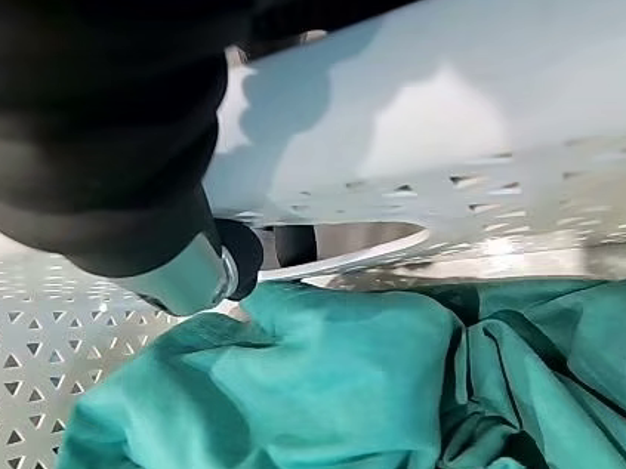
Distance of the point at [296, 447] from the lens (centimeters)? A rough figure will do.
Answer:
That's 14 centimeters.
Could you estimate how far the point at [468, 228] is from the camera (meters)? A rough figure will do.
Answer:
Close to 0.13 meters.
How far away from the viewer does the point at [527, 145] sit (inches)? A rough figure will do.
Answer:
3 inches.
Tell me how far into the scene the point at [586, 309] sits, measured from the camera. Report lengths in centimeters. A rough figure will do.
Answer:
16 centimeters.
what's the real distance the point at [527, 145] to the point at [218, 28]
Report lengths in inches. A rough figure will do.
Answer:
Looks like 2 inches.
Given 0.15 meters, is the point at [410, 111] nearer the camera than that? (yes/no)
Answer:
Yes
